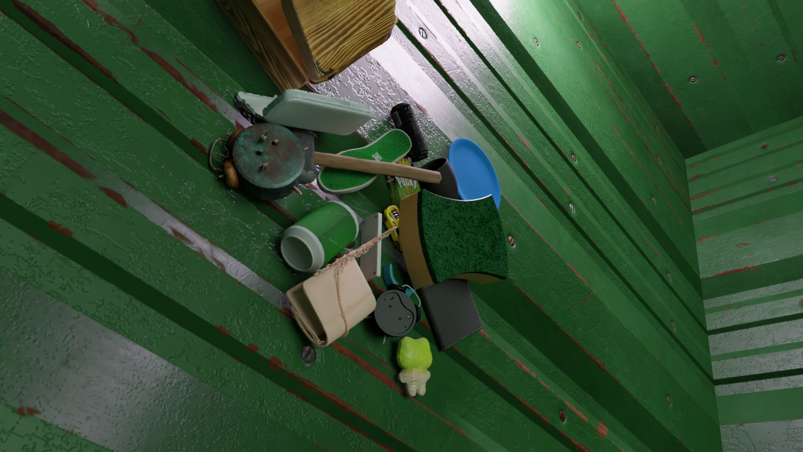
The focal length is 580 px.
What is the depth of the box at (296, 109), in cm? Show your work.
Opposite edges: (235, 95), (374, 117)
True size ≈ 25.6 cm
Apparent size = √((374 − 235)² + (117 − 95)²) = 141 px
Depth = focal length × true size / apparent size = 580 × 25.6 / 141 = 105.3 cm
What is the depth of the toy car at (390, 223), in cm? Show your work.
Opposite edges: (394, 205), (396, 247)
True size ≈ 9.1 cm
Apparent size = √((396 − 394)² + (247 − 205)²) = 42 px
Depth = focal length × true size / apparent size = 580 × 9.1 / 42 = 125.7 cm
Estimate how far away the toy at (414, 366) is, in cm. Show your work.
Opposite edges: (413, 338), (413, 397)
True size ≈ 11.5 cm
Apparent size = 397 − 338 = 59 px
Depth = focal length × true size / apparent size = 580 × 11.5 / 59 = 113.1 cm
